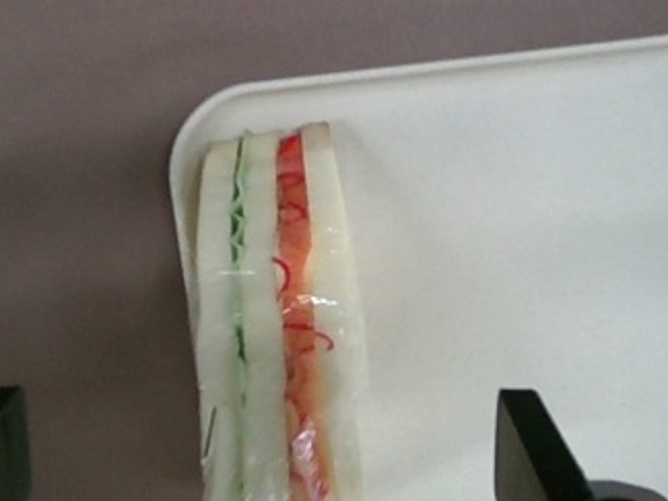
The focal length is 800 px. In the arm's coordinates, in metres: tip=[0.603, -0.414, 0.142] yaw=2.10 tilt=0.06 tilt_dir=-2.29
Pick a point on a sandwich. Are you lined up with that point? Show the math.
Sandwich: at (279, 361)
Spot straight below the gripper: (293, 280)
Gap right in the picture ≈ -0.004 m
Gap up in the picture ≈ -0.020 m
Picture right, in the arm's axes = (cos(yaw), sin(yaw)) = (cos(2.10), sin(2.10)) = (-0.505, 0.863)
Picture up, in the arm's axes = (-sin(yaw), cos(yaw)) = (-0.863, -0.505)
Move = gap right × picture right + gap up × picture up = -0.004 × (-0.505, 0.863) + (-0.020) × (-0.863, -0.505) = (0.019, 0.007) m
Goal = tip + move = (0.603, -0.414) + (0.019, 0.007) = (0.622, -0.407) m
Length of the move = √(0.019² + 0.007²) = 0.02025 m
Lined up (within 0.02 m)? 0.02025 ≥ 0.02, so no
